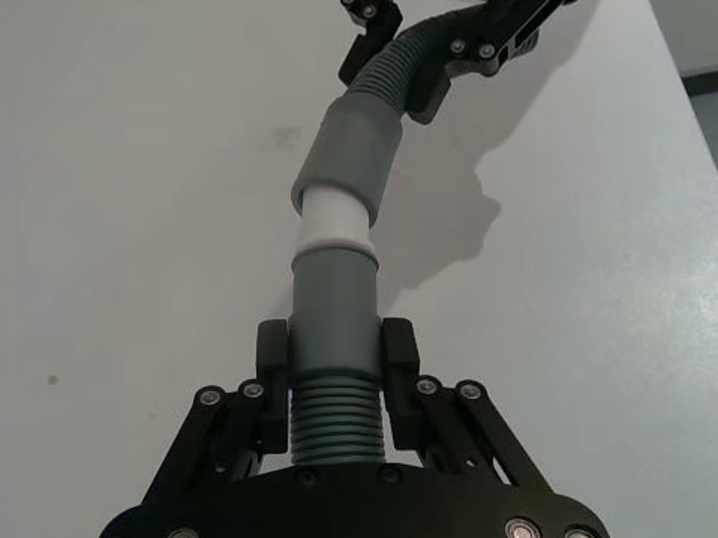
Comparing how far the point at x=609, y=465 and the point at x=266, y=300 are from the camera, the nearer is the point at x=609, y=465.
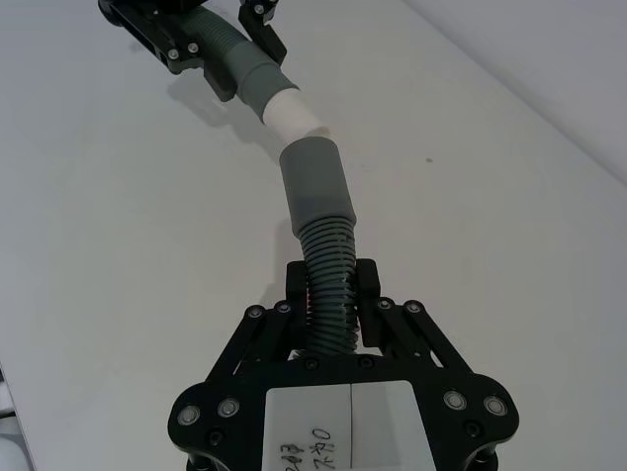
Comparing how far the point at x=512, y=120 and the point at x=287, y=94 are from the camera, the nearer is the point at x=287, y=94.
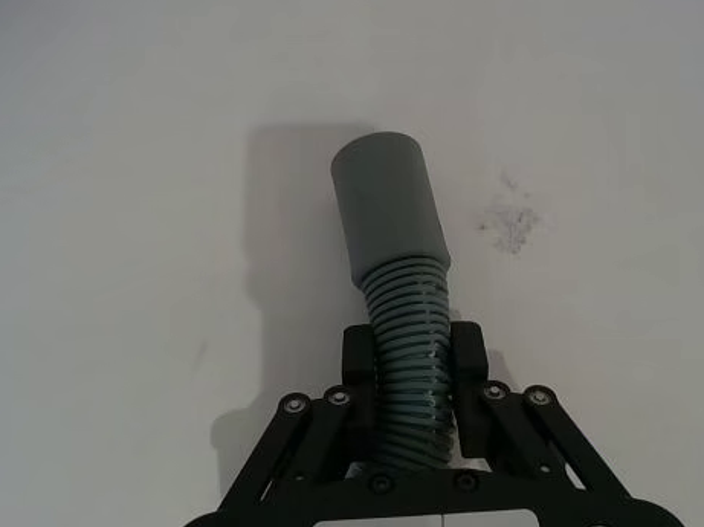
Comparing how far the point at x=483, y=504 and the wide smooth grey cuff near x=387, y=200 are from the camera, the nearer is the point at x=483, y=504.
